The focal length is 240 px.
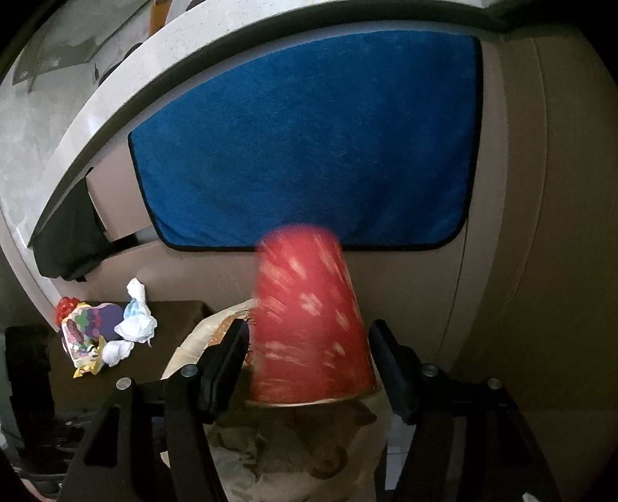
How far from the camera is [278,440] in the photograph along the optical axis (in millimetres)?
141

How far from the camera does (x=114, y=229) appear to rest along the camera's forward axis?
0.960ft

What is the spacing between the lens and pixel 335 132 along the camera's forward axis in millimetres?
175

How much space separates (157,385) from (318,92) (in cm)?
21.2

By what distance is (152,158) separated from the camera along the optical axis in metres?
0.20

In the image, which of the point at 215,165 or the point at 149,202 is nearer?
the point at 215,165

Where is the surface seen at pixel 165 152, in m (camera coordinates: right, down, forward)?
(-0.151, -0.117, 0.201)

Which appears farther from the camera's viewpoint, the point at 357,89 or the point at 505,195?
the point at 505,195

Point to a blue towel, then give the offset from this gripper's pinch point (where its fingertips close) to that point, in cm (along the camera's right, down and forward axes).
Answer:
[309,147], offset (0.0, -13.5, 5.7)

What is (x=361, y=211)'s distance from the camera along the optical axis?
0.708 ft

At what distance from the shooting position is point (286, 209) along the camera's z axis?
0.743 ft

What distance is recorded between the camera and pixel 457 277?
0.25 metres

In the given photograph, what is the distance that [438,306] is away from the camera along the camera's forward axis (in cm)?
28.5

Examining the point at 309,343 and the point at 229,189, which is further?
the point at 229,189

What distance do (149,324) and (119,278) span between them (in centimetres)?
17.1

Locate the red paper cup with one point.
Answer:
[309,328]

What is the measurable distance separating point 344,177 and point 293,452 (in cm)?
22.5

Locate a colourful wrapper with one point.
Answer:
(85, 340)

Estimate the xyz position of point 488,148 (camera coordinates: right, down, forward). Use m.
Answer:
(0.172, -0.109, 0.158)

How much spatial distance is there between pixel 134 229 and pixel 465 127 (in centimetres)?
42.5
